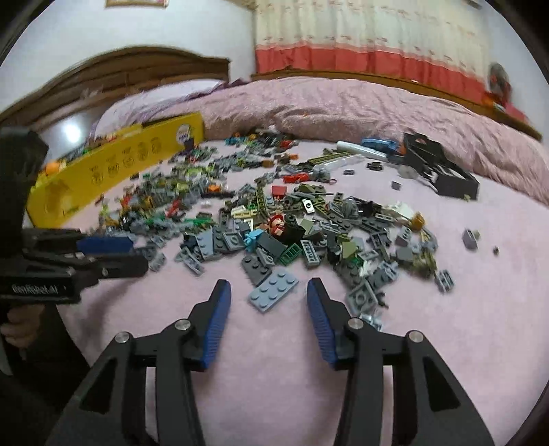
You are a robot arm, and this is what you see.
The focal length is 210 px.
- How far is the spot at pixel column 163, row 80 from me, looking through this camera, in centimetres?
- Estimated at 106 centimetres.
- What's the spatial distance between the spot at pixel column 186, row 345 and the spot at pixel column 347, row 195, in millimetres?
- They're about 202 millimetres apart.
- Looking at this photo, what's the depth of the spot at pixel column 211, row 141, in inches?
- Its depth is about 21 inches.
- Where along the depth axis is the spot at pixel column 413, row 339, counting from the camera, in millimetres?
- I'd estimate 61 millimetres.
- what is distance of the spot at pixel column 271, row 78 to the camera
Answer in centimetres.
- It's roughly 201 centimetres from the lens.
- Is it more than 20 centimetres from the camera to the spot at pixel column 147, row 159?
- yes
